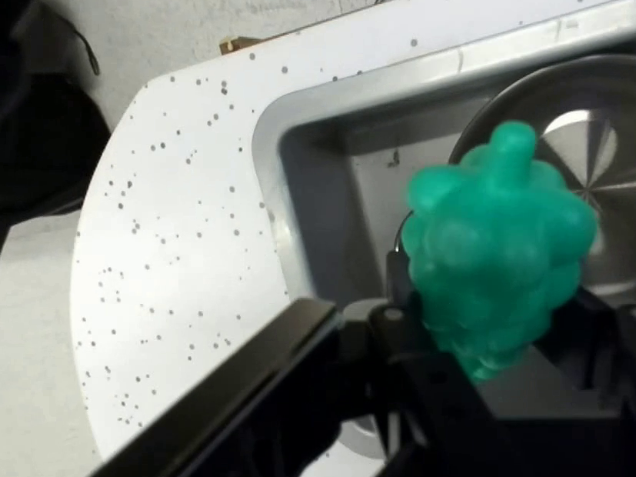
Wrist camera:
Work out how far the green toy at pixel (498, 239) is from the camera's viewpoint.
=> 122mm
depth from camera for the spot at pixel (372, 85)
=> 238mm
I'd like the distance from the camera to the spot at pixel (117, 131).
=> 302mm
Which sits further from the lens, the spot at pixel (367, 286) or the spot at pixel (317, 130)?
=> the spot at pixel (367, 286)
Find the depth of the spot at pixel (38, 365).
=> 1162mm
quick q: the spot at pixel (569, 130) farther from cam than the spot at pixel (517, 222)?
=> yep
